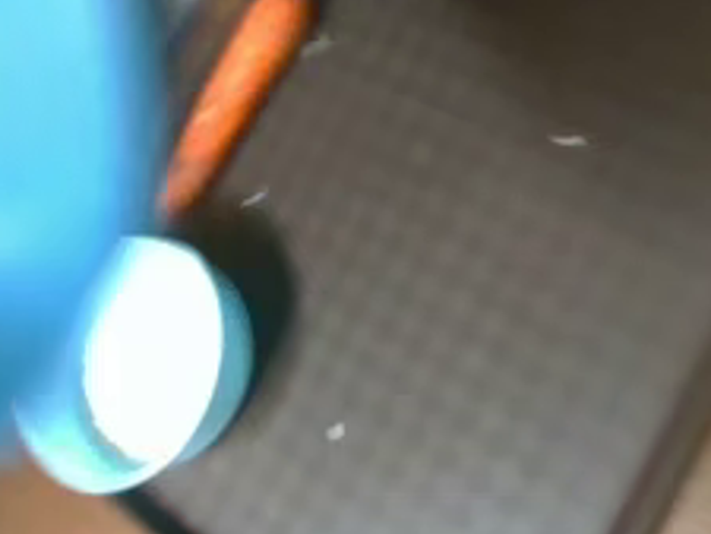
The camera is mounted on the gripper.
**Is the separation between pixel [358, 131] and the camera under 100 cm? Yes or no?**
yes

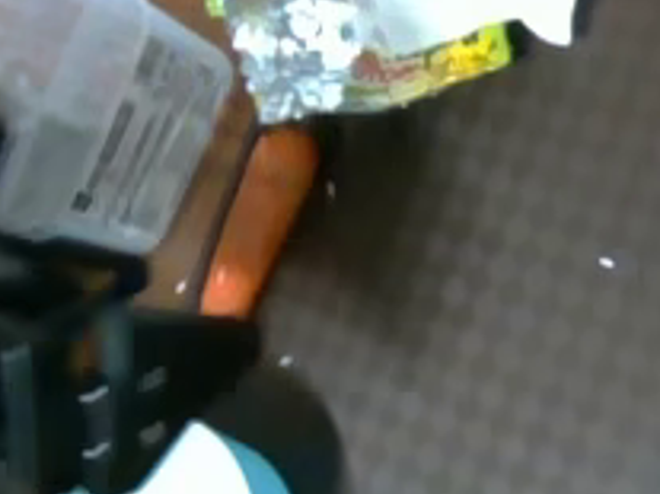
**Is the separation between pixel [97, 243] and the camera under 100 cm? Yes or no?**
yes

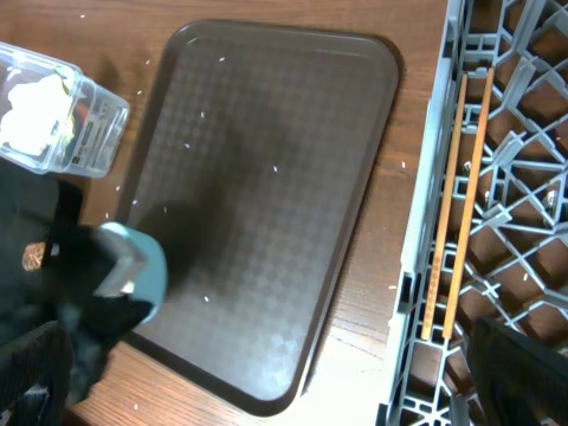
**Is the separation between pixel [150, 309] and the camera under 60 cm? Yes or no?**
yes

